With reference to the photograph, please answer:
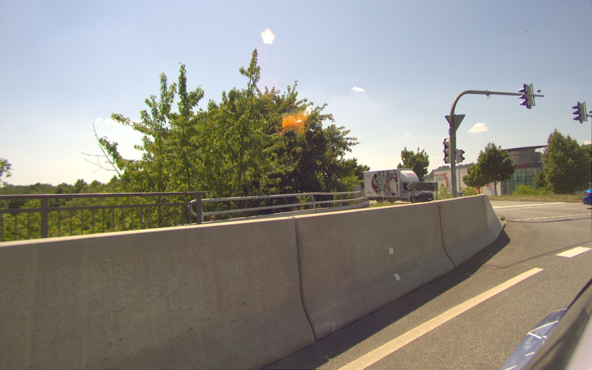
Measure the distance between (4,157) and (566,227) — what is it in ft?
48.7

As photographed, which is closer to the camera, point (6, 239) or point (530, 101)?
point (6, 239)

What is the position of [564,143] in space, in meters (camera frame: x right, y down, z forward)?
(34.36, -4.64, 38.62)

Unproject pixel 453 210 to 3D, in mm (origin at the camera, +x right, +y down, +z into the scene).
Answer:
(3145, 549, 5975)

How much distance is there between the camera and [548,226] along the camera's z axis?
32.3 feet

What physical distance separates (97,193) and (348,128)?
11.4 m

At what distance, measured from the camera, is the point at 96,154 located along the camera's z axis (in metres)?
6.31

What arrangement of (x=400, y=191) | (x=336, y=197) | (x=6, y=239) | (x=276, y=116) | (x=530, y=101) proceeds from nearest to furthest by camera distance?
(x=6, y=239) → (x=336, y=197) → (x=276, y=116) → (x=530, y=101) → (x=400, y=191)

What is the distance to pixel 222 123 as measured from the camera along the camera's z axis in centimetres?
880

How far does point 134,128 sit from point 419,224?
19.5ft

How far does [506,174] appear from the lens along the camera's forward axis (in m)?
46.4

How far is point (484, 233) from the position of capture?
7.35 m

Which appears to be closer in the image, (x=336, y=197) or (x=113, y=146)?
(x=113, y=146)

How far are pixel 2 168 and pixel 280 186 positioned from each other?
7.81 meters

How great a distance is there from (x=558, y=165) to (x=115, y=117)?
4910 cm

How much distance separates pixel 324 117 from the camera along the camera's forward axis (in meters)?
15.3

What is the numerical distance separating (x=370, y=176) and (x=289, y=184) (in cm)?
1998

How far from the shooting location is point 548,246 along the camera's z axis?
690 cm

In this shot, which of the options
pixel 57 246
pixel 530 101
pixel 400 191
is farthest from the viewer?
pixel 400 191

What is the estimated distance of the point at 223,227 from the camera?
6.04 meters

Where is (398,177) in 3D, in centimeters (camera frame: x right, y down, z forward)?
(1009, -34, 2896)

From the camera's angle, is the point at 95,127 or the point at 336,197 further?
the point at 336,197

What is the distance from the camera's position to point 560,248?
6740 mm
